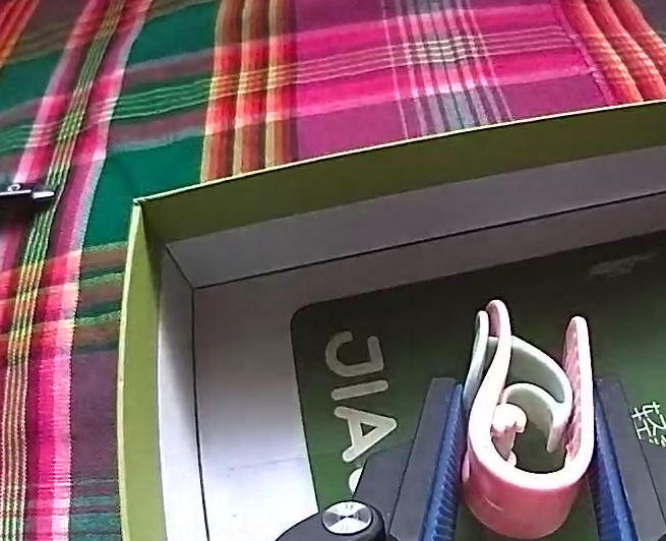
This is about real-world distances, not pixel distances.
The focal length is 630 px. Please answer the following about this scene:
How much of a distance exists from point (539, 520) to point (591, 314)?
58 millimetres

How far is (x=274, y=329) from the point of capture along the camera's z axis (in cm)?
15.0

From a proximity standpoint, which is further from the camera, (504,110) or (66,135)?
(66,135)

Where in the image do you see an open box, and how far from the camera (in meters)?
(155,358), 0.127 meters

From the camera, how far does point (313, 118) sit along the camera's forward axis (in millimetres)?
189

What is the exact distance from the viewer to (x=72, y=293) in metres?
0.17

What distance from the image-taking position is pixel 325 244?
0.487 ft

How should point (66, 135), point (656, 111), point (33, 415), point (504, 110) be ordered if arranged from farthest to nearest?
1. point (66, 135)
2. point (504, 110)
3. point (33, 415)
4. point (656, 111)

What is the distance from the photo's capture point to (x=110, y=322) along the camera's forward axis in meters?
0.16

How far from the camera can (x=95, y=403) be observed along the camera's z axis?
0.492 ft

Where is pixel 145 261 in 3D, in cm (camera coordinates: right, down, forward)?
(-4.1, -0.1, 13.3)

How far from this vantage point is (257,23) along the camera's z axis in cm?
22.2

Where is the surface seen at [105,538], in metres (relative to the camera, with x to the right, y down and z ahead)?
(-0.057, 0.060, 0.131)

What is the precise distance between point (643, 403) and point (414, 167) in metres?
0.07

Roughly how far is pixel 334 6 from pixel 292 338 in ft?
0.44

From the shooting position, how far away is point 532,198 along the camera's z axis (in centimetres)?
14.3

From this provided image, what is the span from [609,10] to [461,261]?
130 mm
